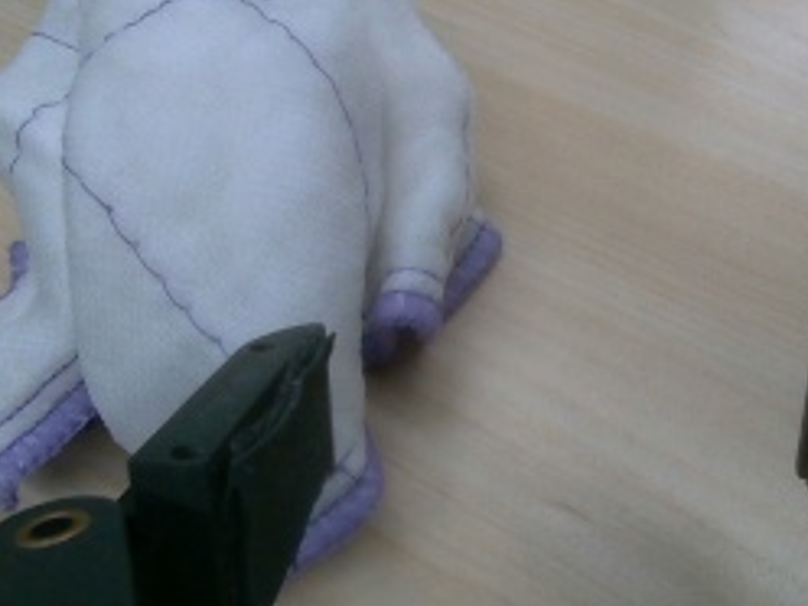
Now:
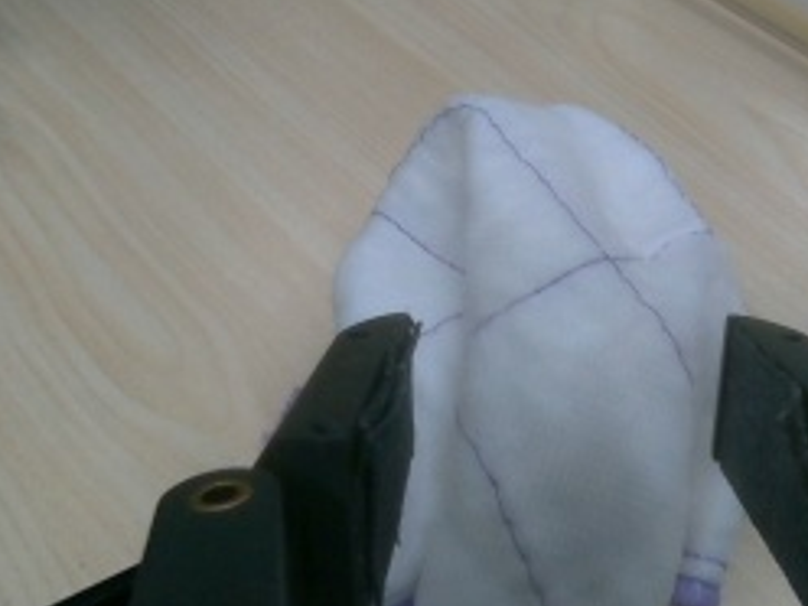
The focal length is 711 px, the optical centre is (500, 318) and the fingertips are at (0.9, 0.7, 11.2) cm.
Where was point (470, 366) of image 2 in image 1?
[71, 106]
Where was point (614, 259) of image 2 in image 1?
out of view
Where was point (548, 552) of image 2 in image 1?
[182, 265]
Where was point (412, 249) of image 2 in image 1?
[55, 50]
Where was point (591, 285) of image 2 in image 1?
[198, 6]
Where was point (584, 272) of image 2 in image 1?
out of view
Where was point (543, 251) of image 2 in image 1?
out of view
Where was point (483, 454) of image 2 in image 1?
[89, 182]
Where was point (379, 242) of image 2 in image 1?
[29, 58]
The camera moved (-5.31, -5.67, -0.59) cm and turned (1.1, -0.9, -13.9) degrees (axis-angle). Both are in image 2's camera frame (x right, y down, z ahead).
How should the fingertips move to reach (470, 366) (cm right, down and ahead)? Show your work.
Match in image 1: (71, 106)
Lens distortion: small
With the camera's turn undone = (71, 106) rotated by (-1.1, 0.9, 13.9) degrees = (149, 29)
Parallax in y = 29 - 366 = -337 px
Pixels from centre = 29 - 318 = -289 px
Depth = (focal length * move down - pixels from centre * move ahead) / parallax = (711 * (-5.67) - (-289) * (-0.59)) / (-337) = (-4031.37 - 170.51) / (-337) = -4201.88 / (-337) = 12.5 cm
Right of the camera = (x - centre x) * depth / focal length = (470 - 500) * 12.5 / 711 = -0.5 cm
Down from the camera = (y - centre y) * depth / focal length = (366 - 318) * 12.5 / 711 = 0.8 cm
From the fingertips = (right, down, depth) - fingertips = (-0.5, 0.8, 12.5) - (0.9, 0.7, 11.2) = (-1.4, 0.1, 1.3) cm
If I closed now, would that point be between the fingertips? maybe
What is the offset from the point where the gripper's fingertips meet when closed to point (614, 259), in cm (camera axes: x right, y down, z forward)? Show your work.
Match in image 1: out of view, so can't triangulate
Depth by eye ≈ 13.5 cm
Right of the camera = (x - centre x) * depth / focal length = (614 - 500) * 13.5 / 711 = 2.2 cm
Down from the camera = (y - centre y) * depth / focal length = (259 - 318) * 13.5 / 711 = -1.1 cm
From the fingertips = (right, down, depth) - fingertips = (2.2, -1.1, 13.5) - (0.9, 0.7, 11.2) = (1.3, -1.8, 2.3) cm
If I closed now, would that point be between the fingertips? no
